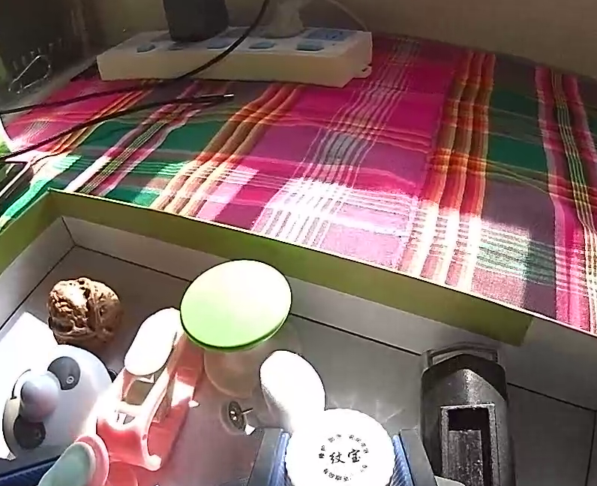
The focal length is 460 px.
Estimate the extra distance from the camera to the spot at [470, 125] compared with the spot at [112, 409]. 15.6 centimetres
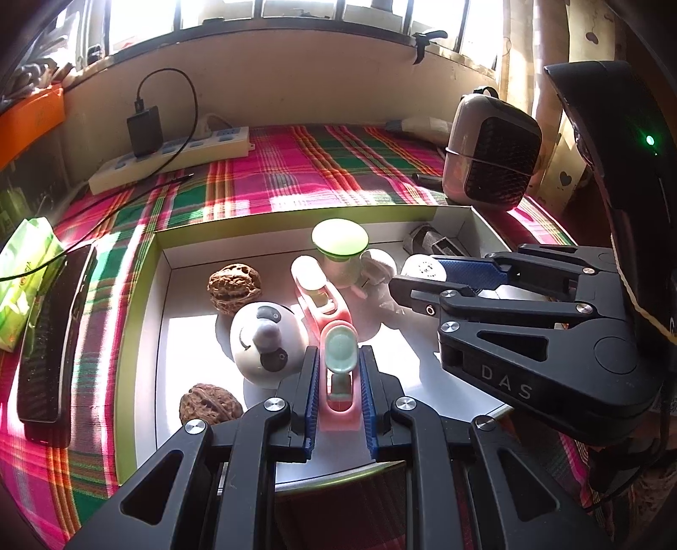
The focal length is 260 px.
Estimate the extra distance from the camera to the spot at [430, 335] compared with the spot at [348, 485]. 5.6 centimetres
